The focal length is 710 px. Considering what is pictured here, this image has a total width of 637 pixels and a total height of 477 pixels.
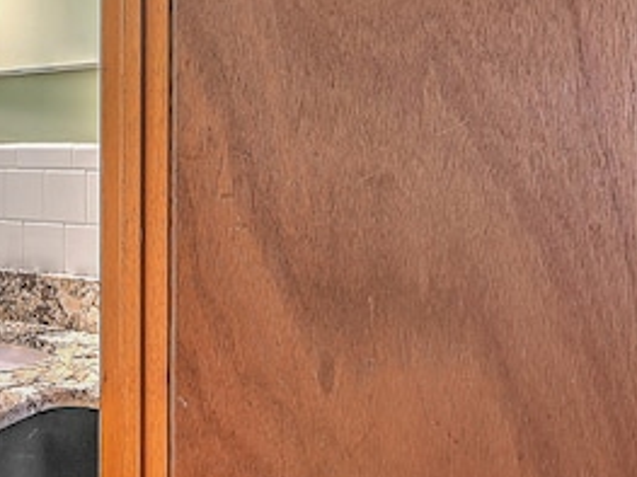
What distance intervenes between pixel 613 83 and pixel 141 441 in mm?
536

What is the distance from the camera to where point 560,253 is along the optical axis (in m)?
0.69

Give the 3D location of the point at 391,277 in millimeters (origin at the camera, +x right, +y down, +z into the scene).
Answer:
(59, 31, 644)

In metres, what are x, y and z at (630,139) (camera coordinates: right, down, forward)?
(0.29, -0.10, 0.71)

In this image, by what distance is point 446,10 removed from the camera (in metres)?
0.63

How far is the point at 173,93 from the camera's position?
0.58m

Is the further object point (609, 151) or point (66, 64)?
point (66, 64)

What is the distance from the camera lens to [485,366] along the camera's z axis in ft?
2.24

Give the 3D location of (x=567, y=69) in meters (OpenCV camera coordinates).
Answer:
(0.22, -0.16, 0.68)

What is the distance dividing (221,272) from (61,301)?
0.87 m

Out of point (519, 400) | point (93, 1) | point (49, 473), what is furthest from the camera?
point (93, 1)

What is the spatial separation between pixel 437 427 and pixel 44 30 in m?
1.10

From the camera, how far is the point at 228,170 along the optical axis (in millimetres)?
588

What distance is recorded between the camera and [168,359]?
606 millimetres

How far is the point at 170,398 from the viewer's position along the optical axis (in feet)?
1.99

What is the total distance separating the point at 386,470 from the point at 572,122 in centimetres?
36

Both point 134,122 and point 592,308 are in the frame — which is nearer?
point 134,122

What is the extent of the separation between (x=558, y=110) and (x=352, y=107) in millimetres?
197

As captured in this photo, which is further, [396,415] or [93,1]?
[93,1]

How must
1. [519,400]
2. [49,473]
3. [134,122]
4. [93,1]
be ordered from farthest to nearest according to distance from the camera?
[93,1]
[49,473]
[519,400]
[134,122]

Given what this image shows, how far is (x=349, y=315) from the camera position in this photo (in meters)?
0.64

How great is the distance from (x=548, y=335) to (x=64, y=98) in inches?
40.5

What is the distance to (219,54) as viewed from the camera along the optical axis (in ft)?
1.90
